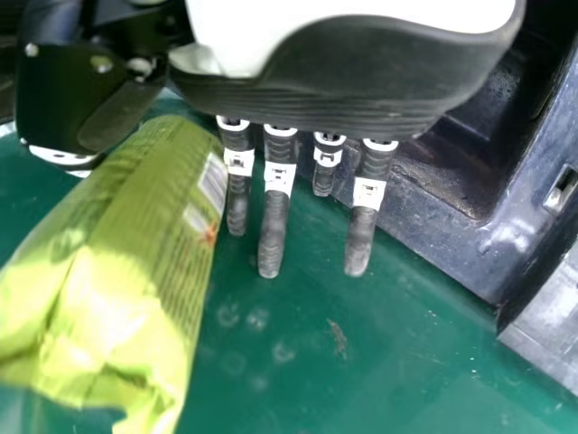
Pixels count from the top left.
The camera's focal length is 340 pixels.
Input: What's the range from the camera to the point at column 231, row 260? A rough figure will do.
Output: 16 centimetres
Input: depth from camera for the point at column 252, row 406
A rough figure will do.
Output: 11 centimetres
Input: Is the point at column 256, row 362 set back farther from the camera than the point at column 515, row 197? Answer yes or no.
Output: no
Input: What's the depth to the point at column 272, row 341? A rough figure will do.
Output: 13 centimetres
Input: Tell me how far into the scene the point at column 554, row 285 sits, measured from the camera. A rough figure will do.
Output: 14 centimetres
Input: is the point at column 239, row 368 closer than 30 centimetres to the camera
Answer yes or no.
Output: yes
